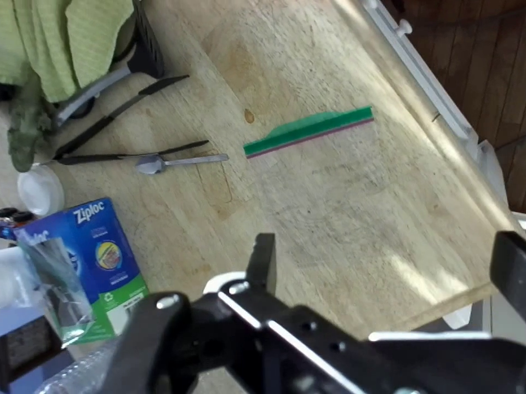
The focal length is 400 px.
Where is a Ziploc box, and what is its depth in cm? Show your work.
Pixel: (103, 257)
Endpoints: (61, 211), (114, 336)
Size in the image = √((114 − 61)² + (336 − 211)²) = 136 px
Actual size ≈ 19.2 cm
Distance from the camera = focal length × actual size / size in the image = 400 × 19.2 / 136 = 56.5 cm
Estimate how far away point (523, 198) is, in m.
1.274
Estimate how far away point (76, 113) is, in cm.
59.9
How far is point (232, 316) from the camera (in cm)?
10.7
